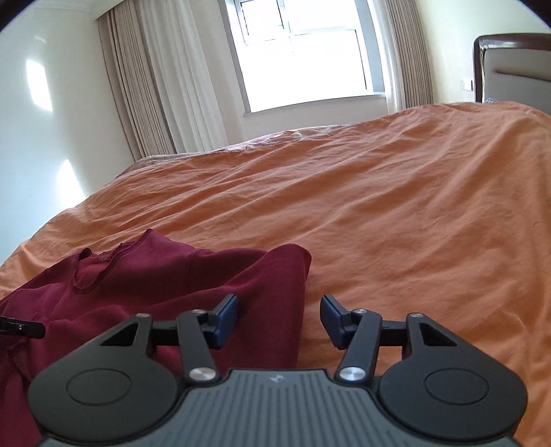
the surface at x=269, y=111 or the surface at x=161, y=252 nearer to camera The surface at x=161, y=252 is closer to the camera.
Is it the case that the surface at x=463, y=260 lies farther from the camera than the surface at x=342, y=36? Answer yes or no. No
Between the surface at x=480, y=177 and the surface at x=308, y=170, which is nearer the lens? Pretty sure it's the surface at x=480, y=177.
